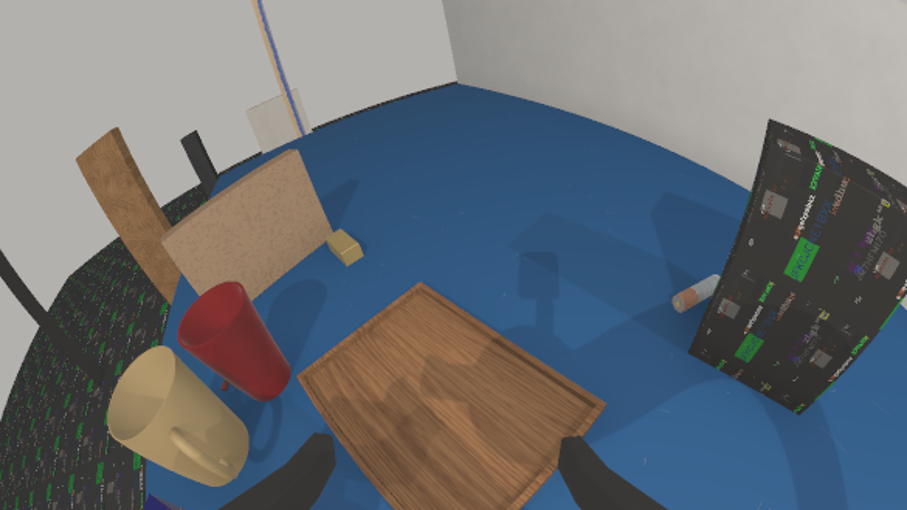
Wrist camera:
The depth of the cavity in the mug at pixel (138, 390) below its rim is 10.3 centimetres.
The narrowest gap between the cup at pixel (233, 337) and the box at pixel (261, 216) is 10.2 centimetres.
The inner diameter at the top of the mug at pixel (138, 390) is 9.0 centimetres.
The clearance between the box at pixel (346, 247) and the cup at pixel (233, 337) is 14.4 centimetres.
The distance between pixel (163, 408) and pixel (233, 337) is 8.4 centimetres.
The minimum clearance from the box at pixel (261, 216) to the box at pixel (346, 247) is 2.6 centimetres.
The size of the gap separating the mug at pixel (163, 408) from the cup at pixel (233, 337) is 0.9 centimetres.
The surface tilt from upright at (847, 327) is 0°.
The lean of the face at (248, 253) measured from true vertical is 0°.
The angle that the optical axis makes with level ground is 38°.
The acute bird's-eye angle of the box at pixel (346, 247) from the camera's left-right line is 49°.
